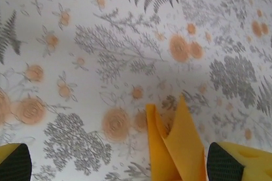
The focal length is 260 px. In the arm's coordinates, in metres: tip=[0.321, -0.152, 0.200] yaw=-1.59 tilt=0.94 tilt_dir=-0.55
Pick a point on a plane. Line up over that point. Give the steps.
Plane: at (180, 165)
Going straight down, the gripper lands at: (5, 150)
Gap right in the image ~ 0.205 m
Gap up in the image ~ -0.022 m
Image right, in the arm's axes = (cos(yaw), sin(yaw)) = (cos(-1.59), sin(-1.59)) = (-0.019, -1.000)
Image up, in the arm's axes = (-sin(yaw), cos(yaw)) = (1.000, -0.019)
Move = gap right * image right + gap up * image up = 0.205 * (-0.019, -1.000) + (-0.022) * (1.000, -0.019) = (-0.026, -0.205) m
Target = tip + move = (0.321, -0.152) + (-0.026, -0.205) = (0.295, -0.357) m
Length of the move = sqrt((-0.026)**2 + (-0.205)**2) = 0.207 m
Already lined up (within 0.02 m)? 0.207 >= 0.02, so no
